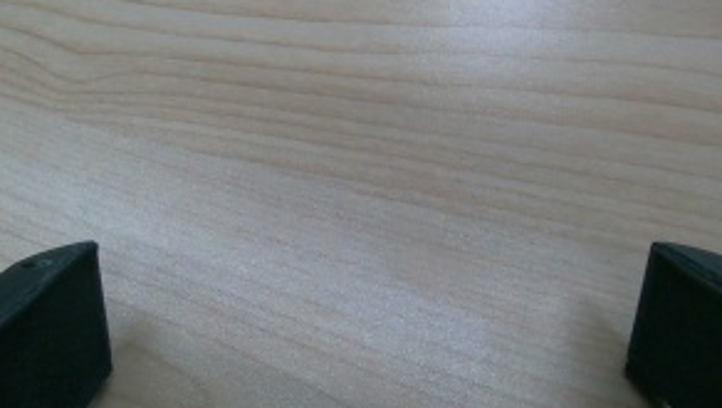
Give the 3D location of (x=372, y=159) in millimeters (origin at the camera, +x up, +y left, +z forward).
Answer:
(10, -2, 121)

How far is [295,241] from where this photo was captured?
0.362ft

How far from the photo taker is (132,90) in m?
0.125

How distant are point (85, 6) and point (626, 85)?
5.46 inches

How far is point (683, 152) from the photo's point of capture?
0.424 feet

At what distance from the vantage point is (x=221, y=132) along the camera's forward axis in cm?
12.1

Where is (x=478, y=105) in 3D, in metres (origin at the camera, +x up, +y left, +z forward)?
(0.023, -0.027, 0.131)

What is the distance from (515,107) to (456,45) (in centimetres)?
2.3

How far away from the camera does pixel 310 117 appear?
125 millimetres

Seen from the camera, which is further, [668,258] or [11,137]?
[11,137]

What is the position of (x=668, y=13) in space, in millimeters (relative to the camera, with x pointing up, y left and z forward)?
(50, -81, 150)

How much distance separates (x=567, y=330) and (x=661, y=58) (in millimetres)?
79

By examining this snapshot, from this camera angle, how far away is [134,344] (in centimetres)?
9.8

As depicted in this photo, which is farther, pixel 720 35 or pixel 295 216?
pixel 720 35

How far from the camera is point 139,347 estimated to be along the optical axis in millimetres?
97

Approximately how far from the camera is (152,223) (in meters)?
0.109

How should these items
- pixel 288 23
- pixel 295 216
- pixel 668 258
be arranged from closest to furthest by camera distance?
pixel 668 258, pixel 295 216, pixel 288 23

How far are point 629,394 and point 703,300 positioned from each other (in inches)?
1.33

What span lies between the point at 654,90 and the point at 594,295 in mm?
59

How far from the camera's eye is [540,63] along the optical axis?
0.455 ft

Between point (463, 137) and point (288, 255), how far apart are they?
4.9 centimetres

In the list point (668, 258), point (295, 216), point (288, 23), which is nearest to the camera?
point (668, 258)

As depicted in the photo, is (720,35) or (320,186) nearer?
(320,186)
